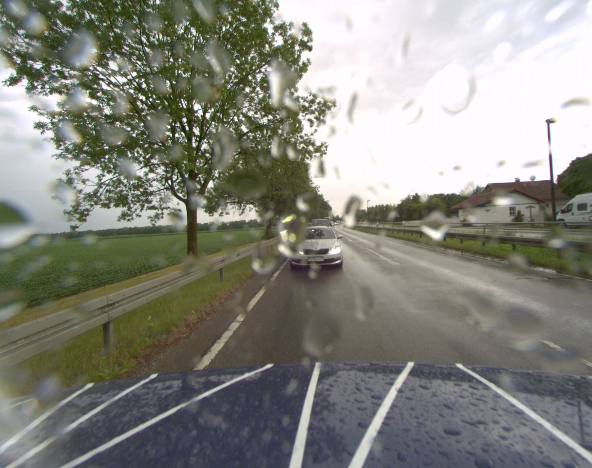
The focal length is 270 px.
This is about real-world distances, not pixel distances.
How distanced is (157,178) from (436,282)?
594 inches

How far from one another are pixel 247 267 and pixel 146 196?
9469 mm

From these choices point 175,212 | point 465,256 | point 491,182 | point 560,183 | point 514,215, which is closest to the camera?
point 465,256

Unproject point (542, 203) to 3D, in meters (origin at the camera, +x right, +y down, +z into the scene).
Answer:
(39.51, -4.86, 40.08)

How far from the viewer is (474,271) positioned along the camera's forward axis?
7.76 m

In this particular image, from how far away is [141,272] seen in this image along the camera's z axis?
736 inches

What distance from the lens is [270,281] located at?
7.99 meters

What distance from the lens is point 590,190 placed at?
19481 mm

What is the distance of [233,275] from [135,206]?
8567 mm

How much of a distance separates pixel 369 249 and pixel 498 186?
4436cm

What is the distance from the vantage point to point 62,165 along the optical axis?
26.5 ft

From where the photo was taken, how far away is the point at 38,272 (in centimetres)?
2089

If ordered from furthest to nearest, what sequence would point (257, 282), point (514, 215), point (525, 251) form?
point (514, 215) > point (525, 251) > point (257, 282)

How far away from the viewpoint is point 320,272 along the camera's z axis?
8644 mm

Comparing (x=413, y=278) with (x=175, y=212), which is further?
(x=175, y=212)

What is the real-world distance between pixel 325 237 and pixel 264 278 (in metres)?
3.64

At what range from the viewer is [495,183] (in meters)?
45.7

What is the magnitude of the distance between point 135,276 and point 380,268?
1519cm

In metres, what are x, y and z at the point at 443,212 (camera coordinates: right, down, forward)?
(25.45, -3.70, 44.54)

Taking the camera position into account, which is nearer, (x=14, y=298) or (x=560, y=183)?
(x=14, y=298)

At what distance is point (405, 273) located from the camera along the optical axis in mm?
8104

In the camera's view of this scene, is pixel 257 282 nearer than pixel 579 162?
Yes

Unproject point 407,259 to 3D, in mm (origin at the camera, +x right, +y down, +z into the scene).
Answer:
(4714, 1074, 11075)
